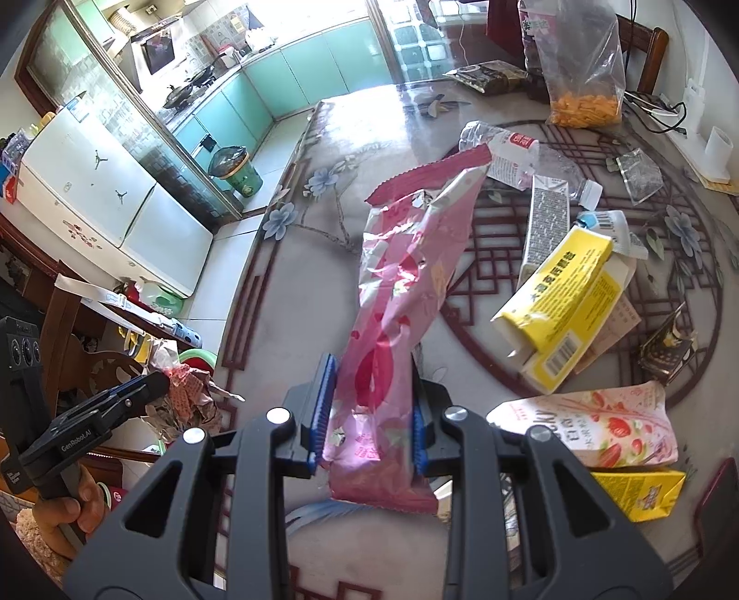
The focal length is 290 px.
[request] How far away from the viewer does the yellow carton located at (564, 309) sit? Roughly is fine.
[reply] 14 centimeters from the camera.
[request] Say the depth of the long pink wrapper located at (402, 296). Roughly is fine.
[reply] The depth is 10 centimeters.
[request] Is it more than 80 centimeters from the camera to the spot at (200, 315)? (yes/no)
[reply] yes
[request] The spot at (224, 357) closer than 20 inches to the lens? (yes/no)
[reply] yes
